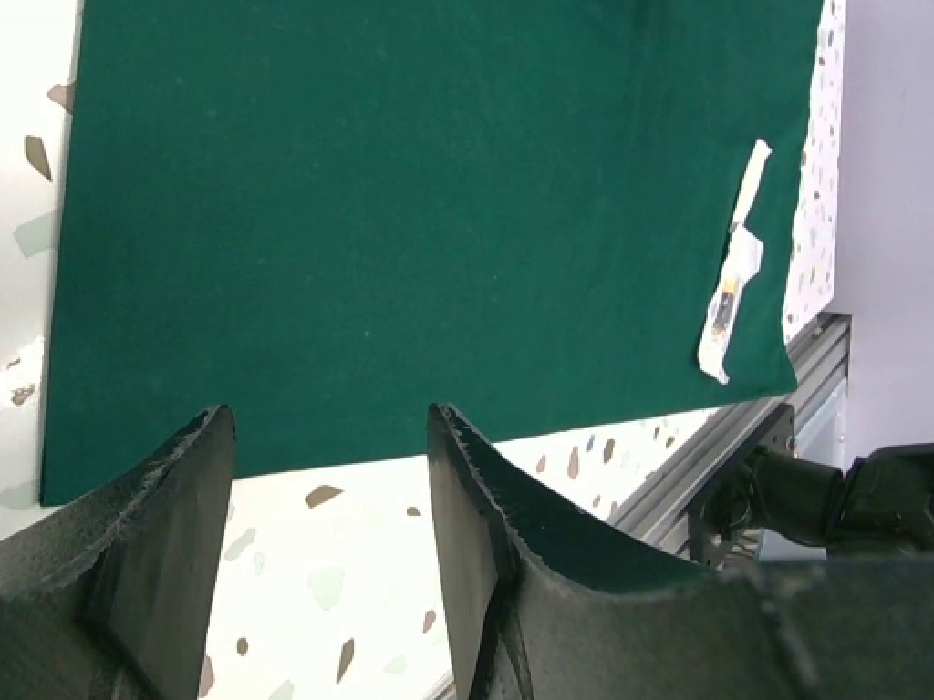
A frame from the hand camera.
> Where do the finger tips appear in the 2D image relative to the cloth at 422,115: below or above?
below
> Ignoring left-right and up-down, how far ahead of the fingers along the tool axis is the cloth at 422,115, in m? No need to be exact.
0.16 m
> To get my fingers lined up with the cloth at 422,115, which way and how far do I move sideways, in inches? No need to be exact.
right 1 in
